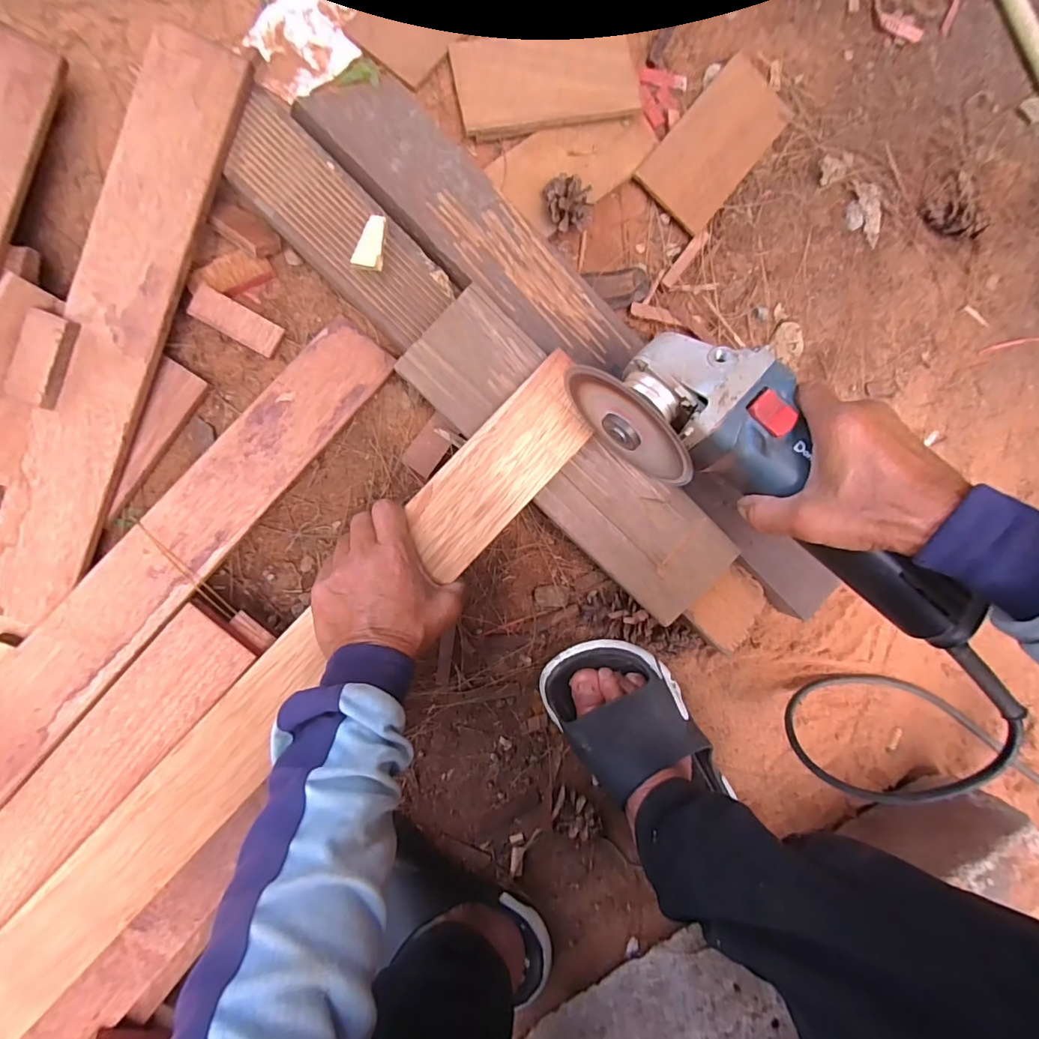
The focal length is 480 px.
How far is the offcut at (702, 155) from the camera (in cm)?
44.7
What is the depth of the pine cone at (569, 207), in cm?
41.1
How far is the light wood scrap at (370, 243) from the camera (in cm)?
37.2
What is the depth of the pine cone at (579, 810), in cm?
44.8
